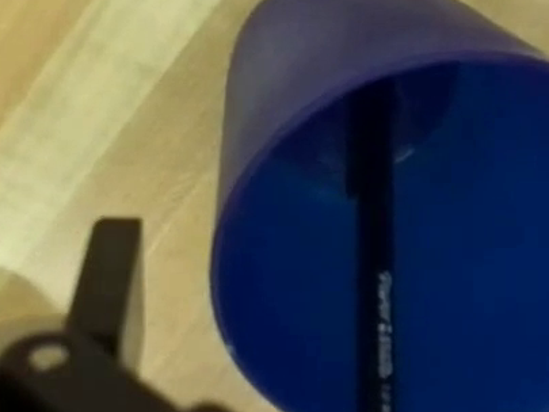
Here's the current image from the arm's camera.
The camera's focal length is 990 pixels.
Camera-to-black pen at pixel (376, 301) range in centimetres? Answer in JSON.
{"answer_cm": 20.1}
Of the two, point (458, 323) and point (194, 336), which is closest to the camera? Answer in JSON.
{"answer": "point (458, 323)"}
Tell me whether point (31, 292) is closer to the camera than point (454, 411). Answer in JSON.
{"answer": false}
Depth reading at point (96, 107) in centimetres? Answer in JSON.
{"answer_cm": 26.1}
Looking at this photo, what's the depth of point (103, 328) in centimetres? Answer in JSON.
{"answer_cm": 12.4}
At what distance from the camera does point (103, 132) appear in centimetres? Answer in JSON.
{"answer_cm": 26.4}
